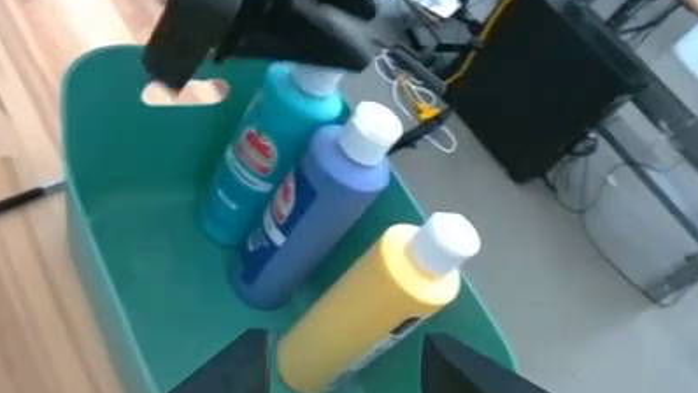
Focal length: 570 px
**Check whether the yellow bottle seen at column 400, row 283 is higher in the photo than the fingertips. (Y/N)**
Y.

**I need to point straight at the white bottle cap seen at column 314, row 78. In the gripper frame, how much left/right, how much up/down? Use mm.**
Go 4mm to the left and 43mm up.

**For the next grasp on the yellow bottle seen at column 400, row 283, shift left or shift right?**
From what I can see, right.

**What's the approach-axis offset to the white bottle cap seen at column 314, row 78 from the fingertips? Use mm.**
About 237mm, forward only.

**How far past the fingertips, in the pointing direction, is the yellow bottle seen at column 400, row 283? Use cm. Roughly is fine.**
16cm from the fingertips.

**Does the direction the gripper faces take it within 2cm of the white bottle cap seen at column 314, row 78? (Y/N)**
N

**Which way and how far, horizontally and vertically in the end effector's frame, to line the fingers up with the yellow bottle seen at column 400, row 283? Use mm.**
Go 38mm to the right and 51mm down.

